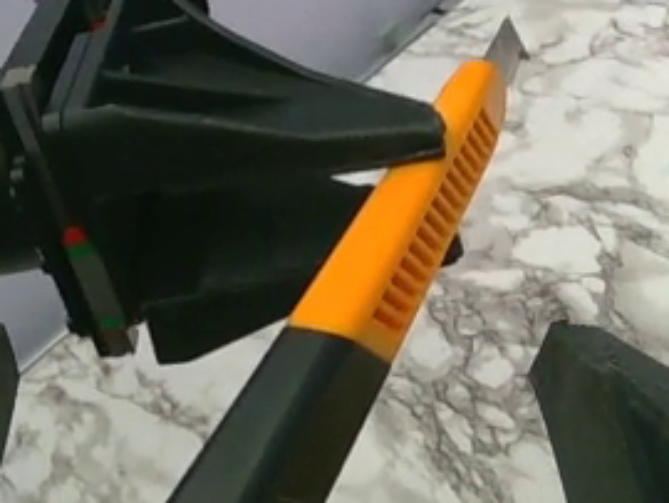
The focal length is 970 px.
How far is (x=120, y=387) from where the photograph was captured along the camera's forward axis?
655 mm

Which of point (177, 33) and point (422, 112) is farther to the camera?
point (177, 33)

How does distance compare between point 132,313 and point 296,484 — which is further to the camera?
point 132,313

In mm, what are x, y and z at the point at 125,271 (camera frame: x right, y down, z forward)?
(-51, 5, 236)

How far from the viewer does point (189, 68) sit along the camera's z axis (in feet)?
0.82

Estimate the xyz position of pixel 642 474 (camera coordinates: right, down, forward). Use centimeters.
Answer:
(3.5, 2.5, 11.1)

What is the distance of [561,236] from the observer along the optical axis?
61.4 centimetres

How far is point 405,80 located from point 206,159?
605 millimetres

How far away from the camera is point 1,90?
207 mm

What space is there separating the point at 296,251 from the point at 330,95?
0.125 ft

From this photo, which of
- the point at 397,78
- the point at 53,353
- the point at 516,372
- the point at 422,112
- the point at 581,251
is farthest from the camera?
the point at 397,78

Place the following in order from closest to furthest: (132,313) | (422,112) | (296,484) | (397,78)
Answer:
(296,484)
(422,112)
(132,313)
(397,78)

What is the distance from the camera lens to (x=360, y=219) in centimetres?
20.2

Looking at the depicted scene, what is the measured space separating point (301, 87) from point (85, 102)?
0.172 feet

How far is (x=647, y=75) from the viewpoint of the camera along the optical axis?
2.286 feet

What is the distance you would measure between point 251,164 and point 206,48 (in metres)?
0.05

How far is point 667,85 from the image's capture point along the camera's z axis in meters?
0.68

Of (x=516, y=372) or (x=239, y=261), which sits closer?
(x=239, y=261)

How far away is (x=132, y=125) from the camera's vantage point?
0.21 metres

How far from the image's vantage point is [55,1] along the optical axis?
0.872 feet

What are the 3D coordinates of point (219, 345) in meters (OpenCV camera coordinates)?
(-0.029, 0.024, 0.246)

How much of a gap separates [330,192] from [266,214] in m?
0.02
